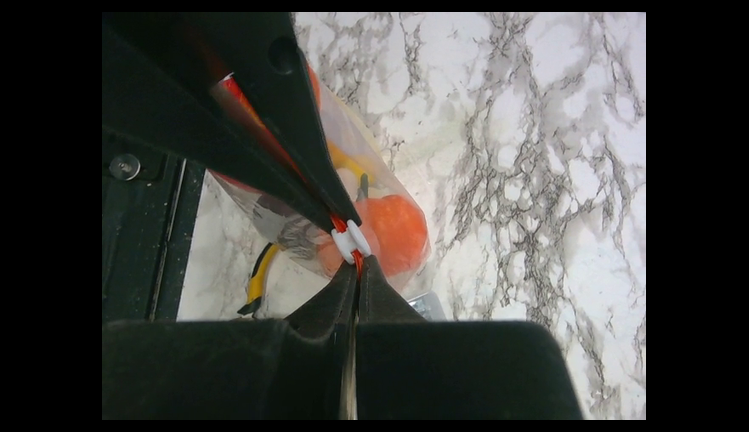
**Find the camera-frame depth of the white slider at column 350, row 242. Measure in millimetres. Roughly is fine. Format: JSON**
{"result_mm": 132}

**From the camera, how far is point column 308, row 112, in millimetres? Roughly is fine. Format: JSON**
{"result_mm": 96}

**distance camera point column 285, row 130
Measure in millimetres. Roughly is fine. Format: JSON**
{"result_mm": 95}

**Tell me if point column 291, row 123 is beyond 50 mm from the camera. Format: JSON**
{"result": true}

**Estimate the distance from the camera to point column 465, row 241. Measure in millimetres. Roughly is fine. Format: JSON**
{"result_mm": 388}

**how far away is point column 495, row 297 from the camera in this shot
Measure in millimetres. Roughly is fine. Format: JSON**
{"result_mm": 380}

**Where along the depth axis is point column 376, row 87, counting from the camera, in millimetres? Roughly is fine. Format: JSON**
{"result_mm": 411}

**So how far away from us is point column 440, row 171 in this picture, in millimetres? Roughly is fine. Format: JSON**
{"result_mm": 400}

